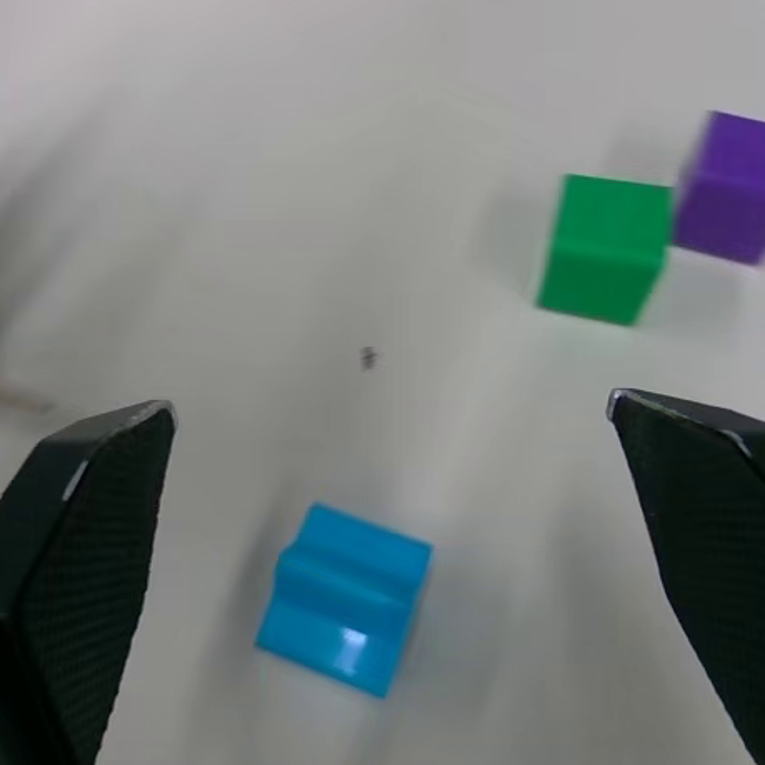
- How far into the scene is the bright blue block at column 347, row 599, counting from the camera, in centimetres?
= 14.5
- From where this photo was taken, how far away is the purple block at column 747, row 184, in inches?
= 7.1
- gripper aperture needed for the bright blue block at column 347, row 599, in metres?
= 0.032
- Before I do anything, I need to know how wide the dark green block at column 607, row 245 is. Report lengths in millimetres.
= 30
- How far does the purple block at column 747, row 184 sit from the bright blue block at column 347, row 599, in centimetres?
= 15.6
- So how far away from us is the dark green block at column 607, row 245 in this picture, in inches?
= 6.8
